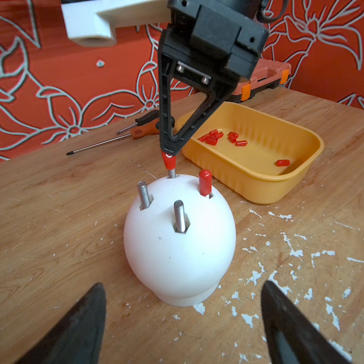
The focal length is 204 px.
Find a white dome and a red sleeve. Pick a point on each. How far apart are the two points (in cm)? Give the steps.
White dome: pixel (179, 239), depth ≈ 17.3 cm
Red sleeve: pixel (204, 183), depth ≈ 19.0 cm
Difference in the image plane ≈ 5.1 cm
Depth difference = 19.0 - 17.3 = 1.7 cm
Straight-line distance = √(difference in the image plane² + depth difference²) = √(5.1² + 1.7²) = 5.4 cm
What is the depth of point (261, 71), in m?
0.65
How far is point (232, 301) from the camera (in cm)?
22.6
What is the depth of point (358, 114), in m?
0.52
